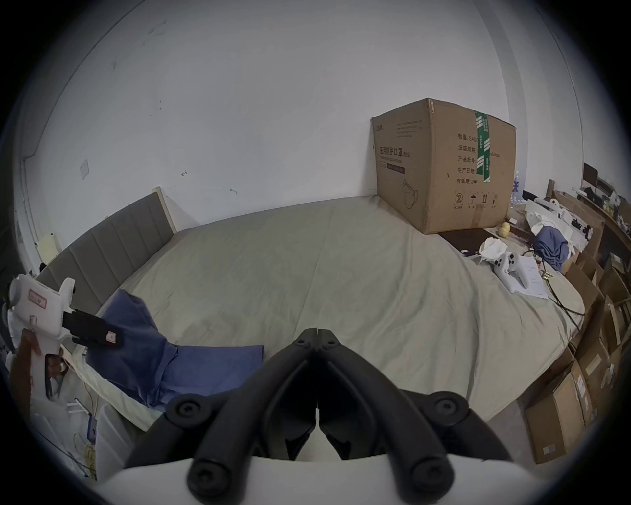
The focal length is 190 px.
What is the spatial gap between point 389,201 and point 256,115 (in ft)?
3.02

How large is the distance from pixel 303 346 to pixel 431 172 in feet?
2.18

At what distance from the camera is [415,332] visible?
0.32m

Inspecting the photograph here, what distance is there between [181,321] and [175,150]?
116.0cm

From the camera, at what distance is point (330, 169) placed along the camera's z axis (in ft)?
3.52

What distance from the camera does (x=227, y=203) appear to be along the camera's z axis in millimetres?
1142

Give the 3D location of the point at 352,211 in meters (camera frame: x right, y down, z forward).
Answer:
(0.184, -0.208, 0.905)

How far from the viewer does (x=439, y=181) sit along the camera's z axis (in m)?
0.52

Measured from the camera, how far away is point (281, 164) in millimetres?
1040

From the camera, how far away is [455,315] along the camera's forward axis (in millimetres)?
319

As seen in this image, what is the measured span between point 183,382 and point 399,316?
18.71 inches

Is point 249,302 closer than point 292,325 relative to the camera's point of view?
No

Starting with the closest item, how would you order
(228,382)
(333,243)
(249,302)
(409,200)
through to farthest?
(228,382) < (249,302) < (333,243) < (409,200)

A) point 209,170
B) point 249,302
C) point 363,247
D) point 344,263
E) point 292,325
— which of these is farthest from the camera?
point 209,170

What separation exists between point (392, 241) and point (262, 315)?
47.9cm

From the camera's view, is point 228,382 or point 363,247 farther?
point 363,247

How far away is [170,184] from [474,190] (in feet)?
5.74

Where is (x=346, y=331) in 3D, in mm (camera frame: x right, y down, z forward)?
(62, 157, 348)

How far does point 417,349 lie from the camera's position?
0.926ft

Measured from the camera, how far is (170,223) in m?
1.13

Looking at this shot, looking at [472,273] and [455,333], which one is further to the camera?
[472,273]

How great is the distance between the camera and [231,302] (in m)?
0.46

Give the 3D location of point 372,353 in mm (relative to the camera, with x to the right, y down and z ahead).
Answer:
(104, 181, 298)
